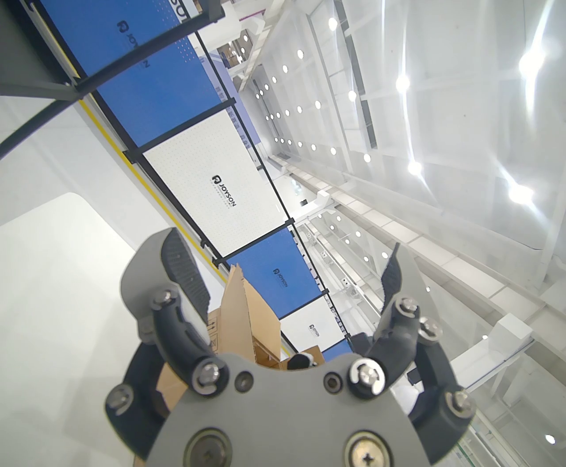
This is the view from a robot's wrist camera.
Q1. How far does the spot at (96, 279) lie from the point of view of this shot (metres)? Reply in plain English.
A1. Its depth is about 0.37 m.

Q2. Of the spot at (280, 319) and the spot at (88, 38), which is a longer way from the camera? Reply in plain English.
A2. My answer is the spot at (280, 319).

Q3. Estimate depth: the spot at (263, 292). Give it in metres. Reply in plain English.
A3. Maybe 3.21 m.

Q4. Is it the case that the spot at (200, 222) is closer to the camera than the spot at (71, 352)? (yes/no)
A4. No

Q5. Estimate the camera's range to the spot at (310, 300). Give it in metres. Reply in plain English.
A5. I'd estimate 3.50 m.

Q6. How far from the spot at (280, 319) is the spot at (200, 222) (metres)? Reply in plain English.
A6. Estimated: 2.11 m.

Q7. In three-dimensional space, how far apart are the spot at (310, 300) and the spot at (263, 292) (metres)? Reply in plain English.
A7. It's about 0.83 m.

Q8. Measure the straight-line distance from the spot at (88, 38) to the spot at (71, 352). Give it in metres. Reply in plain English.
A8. 2.48 m or so.

